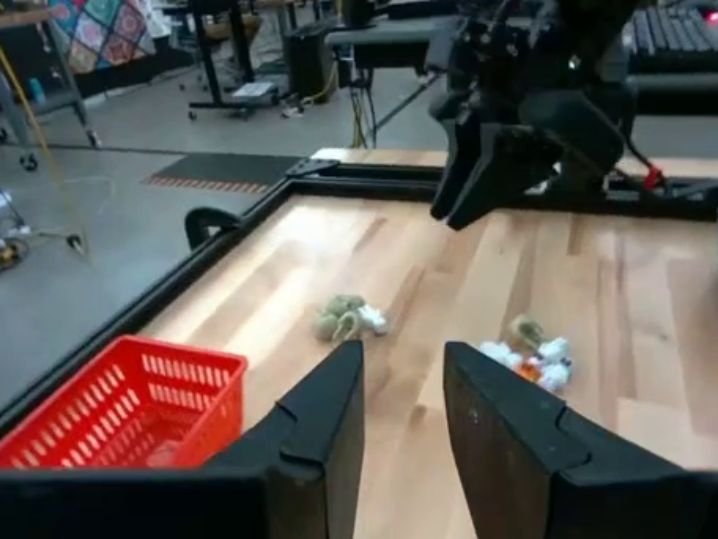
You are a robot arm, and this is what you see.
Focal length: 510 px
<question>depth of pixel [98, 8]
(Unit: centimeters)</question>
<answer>The depth is 514.6 cm.</answer>
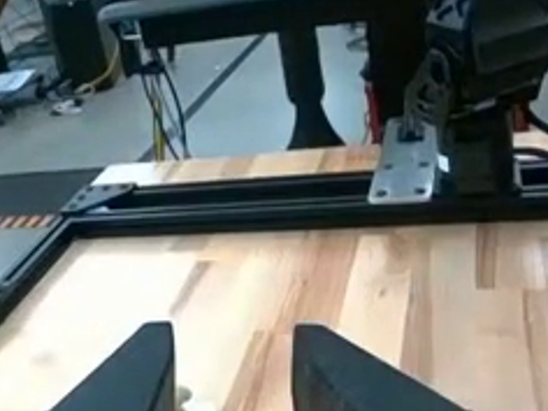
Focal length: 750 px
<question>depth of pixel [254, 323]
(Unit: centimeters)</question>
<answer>The depth is 53.1 cm.</answer>
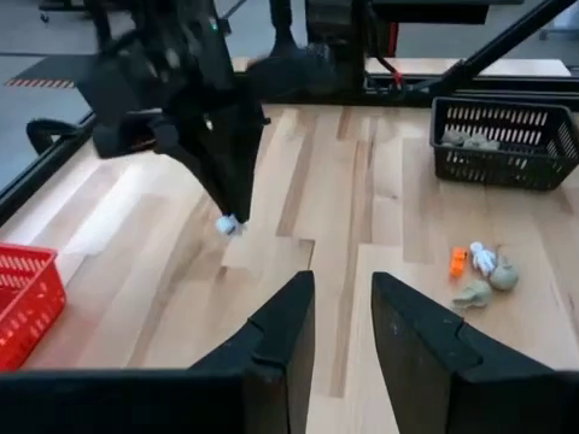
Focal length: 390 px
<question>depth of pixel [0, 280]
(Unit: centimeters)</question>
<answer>The depth is 37.7 cm.</answer>
